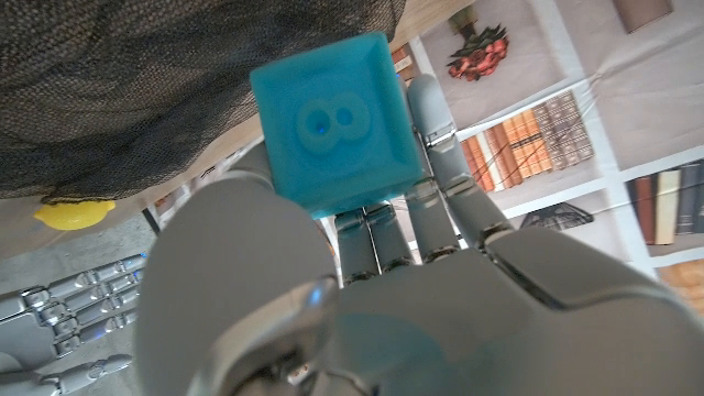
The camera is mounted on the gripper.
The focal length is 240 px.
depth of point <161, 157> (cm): 35.4
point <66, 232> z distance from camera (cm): 61.7
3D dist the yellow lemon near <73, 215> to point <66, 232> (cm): 34.6
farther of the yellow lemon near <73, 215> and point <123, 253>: point <123, 253>
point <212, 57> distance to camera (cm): 23.7
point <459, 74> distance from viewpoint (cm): 43.1
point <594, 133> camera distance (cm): 38.4
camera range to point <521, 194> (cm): 43.5
